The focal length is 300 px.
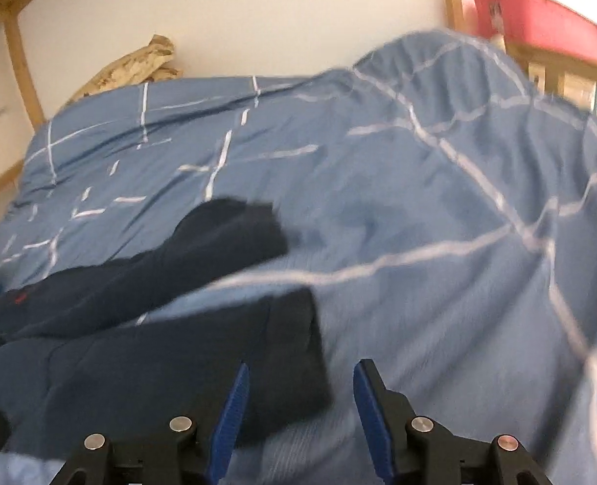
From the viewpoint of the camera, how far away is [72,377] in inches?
5.64

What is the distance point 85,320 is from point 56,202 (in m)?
0.576

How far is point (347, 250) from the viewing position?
0.810ft

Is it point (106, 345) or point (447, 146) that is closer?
point (106, 345)

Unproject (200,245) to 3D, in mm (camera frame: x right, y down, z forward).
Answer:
(-82, 1, 244)

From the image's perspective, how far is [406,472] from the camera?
0.180 ft

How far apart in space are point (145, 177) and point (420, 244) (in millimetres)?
454

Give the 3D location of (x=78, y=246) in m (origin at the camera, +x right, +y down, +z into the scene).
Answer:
(-0.358, -0.007, 0.400)

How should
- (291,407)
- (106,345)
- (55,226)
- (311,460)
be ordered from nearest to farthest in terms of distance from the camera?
(311,460) < (291,407) < (106,345) < (55,226)

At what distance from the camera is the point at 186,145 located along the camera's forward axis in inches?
20.41

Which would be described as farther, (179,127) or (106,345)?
(179,127)

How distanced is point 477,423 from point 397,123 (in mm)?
444

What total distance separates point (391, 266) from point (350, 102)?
0.469 m

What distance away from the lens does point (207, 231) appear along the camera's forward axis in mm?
260

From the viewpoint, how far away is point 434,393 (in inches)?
4.63

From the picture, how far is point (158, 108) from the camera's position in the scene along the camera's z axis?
0.750m

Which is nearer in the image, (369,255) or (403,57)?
(369,255)

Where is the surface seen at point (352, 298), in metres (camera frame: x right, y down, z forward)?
(0.037, 0.037, 0.201)

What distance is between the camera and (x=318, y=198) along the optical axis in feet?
1.061

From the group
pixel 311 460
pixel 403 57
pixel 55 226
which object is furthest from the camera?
pixel 403 57

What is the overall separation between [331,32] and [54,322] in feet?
3.808

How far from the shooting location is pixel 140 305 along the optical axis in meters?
0.225

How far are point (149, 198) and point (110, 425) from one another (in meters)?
0.367
